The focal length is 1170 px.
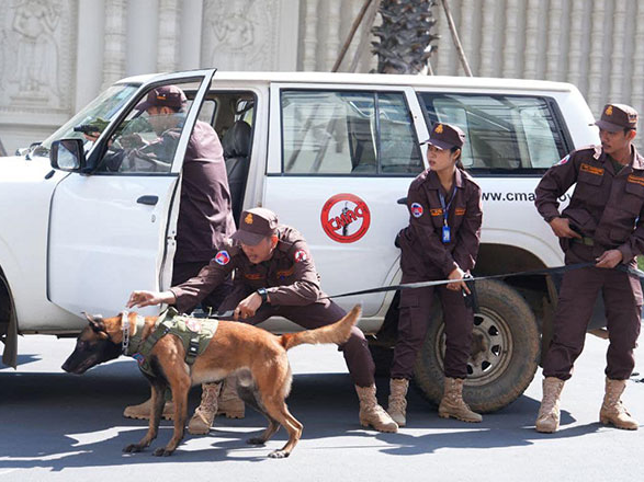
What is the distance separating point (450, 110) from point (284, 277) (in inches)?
65.2

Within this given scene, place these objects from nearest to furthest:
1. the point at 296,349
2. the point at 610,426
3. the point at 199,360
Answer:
the point at 199,360, the point at 610,426, the point at 296,349

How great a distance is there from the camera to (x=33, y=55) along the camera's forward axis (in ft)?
59.1

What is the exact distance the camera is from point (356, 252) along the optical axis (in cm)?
721

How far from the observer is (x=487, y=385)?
7498 mm

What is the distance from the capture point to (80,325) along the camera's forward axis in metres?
6.86

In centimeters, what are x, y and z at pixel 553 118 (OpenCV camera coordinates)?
(151, -80, 767)

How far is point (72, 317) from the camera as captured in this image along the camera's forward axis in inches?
268

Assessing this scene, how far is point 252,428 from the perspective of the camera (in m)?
6.93

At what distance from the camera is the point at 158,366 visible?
237 inches

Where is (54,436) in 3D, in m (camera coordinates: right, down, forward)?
(-1.47, 1.08, 6.42)

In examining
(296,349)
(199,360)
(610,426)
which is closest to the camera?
(199,360)

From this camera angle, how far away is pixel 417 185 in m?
7.01

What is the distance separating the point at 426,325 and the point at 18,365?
3162 millimetres

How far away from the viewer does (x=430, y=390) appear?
7.40 meters

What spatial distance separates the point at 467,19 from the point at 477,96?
41.0 feet

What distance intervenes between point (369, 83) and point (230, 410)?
2.22 metres

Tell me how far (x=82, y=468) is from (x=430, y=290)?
8.02 ft

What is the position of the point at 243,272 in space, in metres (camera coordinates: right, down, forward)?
(-0.46, 0.18, 6.85)

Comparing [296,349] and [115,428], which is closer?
[115,428]

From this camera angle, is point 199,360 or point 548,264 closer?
point 199,360

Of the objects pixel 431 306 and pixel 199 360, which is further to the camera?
pixel 431 306

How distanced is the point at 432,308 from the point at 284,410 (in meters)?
1.59
